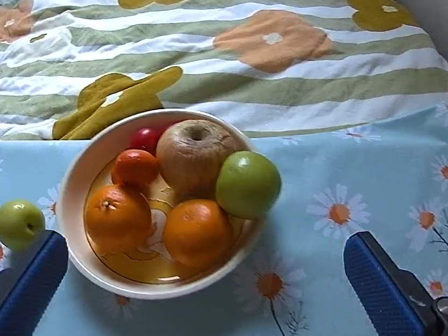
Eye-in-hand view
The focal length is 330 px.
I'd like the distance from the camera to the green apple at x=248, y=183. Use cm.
24.1 centimetres
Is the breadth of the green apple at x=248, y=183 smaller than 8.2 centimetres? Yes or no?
Yes
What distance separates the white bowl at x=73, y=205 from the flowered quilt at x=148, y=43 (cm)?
61.5 centimetres
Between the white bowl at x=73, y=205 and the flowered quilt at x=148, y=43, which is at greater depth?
The flowered quilt
